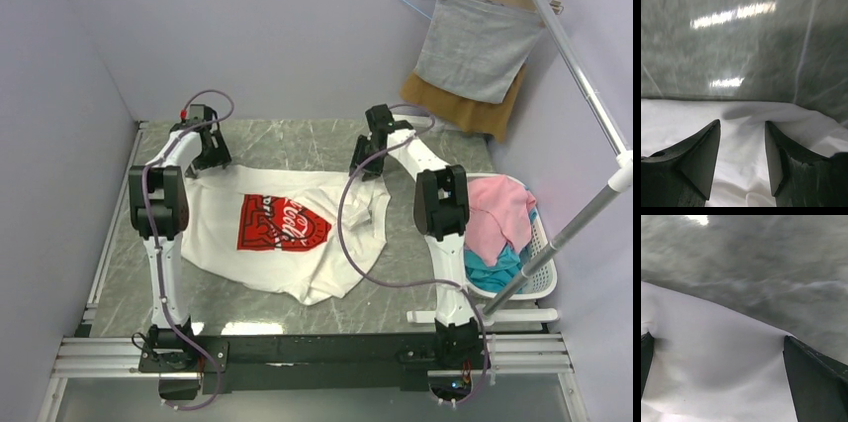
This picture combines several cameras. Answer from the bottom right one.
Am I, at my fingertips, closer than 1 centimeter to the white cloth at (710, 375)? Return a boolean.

False

